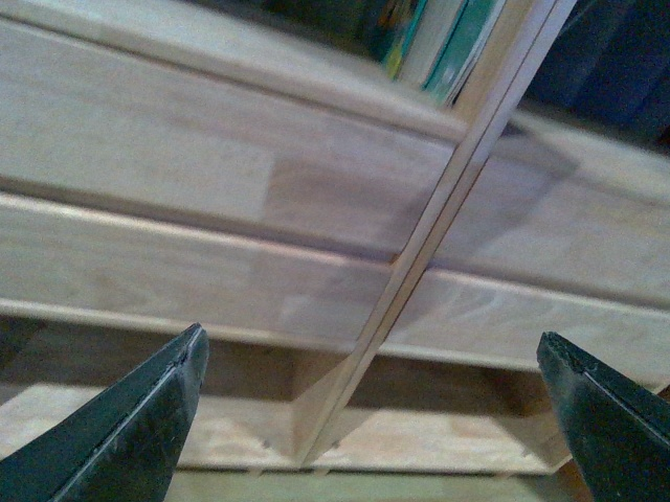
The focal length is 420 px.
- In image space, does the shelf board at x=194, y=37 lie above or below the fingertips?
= above
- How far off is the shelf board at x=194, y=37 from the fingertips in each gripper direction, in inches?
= left 4.8, up 2.2 and forward 12.0
